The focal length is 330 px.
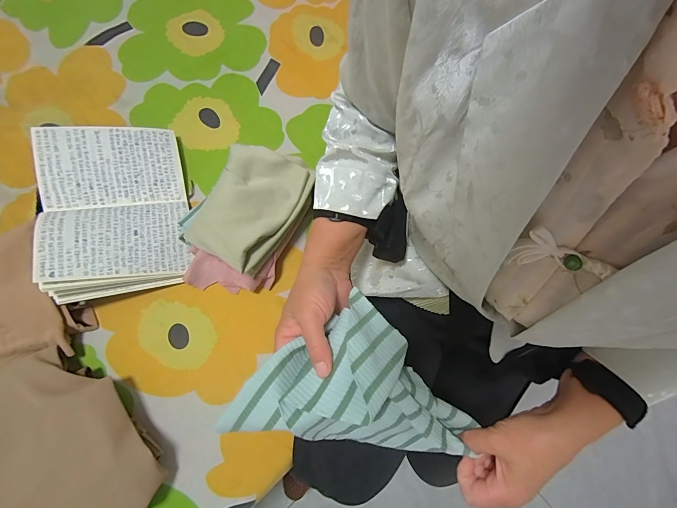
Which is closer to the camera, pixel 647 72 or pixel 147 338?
pixel 647 72

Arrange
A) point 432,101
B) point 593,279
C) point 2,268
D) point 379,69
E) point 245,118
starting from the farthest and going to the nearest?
point 245,118 → point 2,268 → point 379,69 → point 593,279 → point 432,101

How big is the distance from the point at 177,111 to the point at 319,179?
1.537 ft

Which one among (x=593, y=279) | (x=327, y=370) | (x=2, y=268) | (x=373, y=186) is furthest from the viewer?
(x=2, y=268)

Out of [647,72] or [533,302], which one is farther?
[533,302]

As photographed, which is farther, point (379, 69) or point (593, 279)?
point (379, 69)

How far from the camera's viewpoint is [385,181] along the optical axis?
0.355 metres

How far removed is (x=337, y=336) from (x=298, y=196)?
0.941ft

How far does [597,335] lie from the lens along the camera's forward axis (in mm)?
233

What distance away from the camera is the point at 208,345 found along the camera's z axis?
550mm

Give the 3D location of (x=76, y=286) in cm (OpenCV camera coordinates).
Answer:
(-38.4, 4.7, 48.6)

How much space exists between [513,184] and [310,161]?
19.30 inches

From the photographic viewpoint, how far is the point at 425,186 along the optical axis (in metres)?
0.250

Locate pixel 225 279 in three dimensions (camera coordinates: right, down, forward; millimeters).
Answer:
(-192, 43, 561)

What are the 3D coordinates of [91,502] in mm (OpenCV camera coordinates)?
(-322, 323, 431)

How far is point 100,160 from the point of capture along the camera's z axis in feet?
1.807

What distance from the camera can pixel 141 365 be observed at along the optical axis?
538 mm

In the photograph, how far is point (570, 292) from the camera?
0.237 meters

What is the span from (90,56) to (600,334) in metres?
0.935

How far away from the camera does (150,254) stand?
0.534 m

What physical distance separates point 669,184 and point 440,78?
141 millimetres

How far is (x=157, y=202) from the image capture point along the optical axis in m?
0.581

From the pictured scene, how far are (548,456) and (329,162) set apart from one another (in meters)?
0.335
